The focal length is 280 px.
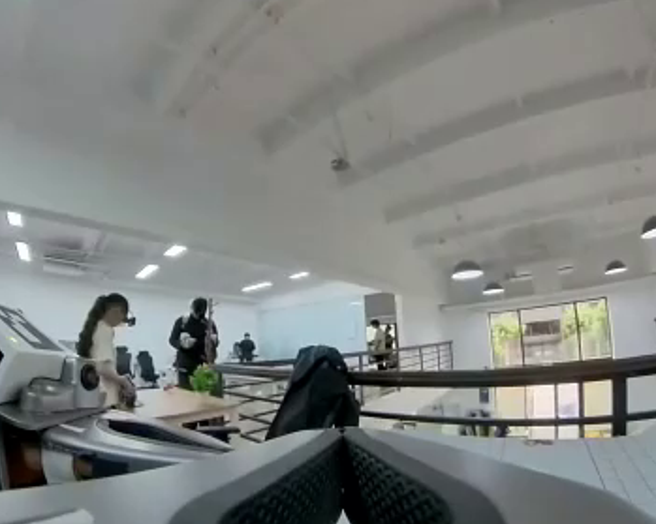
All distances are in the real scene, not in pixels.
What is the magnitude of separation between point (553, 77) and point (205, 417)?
176.23 inches

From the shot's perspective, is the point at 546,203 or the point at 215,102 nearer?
the point at 215,102

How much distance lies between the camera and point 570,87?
2.345 metres

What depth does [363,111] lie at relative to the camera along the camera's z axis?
2956 mm

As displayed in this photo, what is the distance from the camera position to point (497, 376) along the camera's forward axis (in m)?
1.049

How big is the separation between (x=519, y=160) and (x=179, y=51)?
4252mm

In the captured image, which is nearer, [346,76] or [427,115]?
[346,76]

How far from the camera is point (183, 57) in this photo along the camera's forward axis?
195.4 centimetres

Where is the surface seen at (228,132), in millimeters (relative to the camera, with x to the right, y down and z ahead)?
(-1104, -1446, 2976)

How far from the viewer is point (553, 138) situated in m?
3.019

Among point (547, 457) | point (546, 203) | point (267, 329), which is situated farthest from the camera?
point (267, 329)

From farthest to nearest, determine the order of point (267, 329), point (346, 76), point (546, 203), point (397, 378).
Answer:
1. point (267, 329)
2. point (546, 203)
3. point (346, 76)
4. point (397, 378)

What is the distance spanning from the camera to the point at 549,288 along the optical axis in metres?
5.282

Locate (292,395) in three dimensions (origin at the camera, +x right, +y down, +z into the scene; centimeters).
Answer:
(-18.8, 68.0, 135.8)

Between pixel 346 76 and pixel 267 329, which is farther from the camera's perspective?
pixel 267 329

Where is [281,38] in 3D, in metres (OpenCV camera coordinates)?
(-0.399, -1.845, 2.039)

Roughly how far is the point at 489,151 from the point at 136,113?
4.188 metres

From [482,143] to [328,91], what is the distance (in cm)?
213.5

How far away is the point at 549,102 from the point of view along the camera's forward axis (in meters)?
2.518

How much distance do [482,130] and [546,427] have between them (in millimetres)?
3357

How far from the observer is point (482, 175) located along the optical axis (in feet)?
12.999

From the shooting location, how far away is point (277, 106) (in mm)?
2741

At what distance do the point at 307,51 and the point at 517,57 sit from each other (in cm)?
200.7
